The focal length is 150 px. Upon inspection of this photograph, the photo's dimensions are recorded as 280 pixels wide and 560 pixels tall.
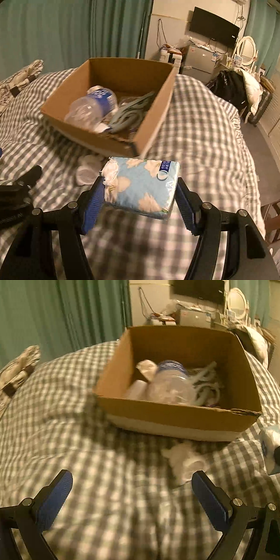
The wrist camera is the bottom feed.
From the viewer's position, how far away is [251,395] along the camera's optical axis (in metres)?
0.160

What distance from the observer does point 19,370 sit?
33.2cm

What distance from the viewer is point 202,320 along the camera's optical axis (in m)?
1.318

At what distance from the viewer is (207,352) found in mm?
265

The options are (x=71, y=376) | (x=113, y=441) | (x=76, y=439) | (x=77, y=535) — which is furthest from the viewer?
(x=71, y=376)

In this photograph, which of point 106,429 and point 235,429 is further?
point 106,429

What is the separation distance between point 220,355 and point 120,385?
0.741 feet

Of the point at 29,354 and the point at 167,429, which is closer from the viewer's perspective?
the point at 167,429

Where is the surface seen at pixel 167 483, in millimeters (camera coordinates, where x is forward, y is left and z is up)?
(202, -43, -95)

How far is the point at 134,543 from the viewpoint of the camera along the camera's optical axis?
0.113 metres

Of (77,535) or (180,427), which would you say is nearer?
(77,535)

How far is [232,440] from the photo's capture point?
0.659ft

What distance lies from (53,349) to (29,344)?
1.534ft

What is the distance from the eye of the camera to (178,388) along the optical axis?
20.2cm

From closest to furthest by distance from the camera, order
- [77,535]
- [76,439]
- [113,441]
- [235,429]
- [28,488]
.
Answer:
[77,535], [28,488], [235,429], [76,439], [113,441]

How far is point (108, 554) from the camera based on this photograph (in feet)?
0.300

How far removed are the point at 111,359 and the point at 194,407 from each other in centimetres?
14.6

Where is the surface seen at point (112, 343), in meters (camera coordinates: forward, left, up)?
(0.385, 0.079, 0.228)

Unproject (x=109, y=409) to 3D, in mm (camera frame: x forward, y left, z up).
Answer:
(196, 42, 14)

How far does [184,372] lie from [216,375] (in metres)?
0.113

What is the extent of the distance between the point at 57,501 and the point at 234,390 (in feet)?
0.962

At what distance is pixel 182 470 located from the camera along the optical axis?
0.185 m

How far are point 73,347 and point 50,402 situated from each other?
2.060 m
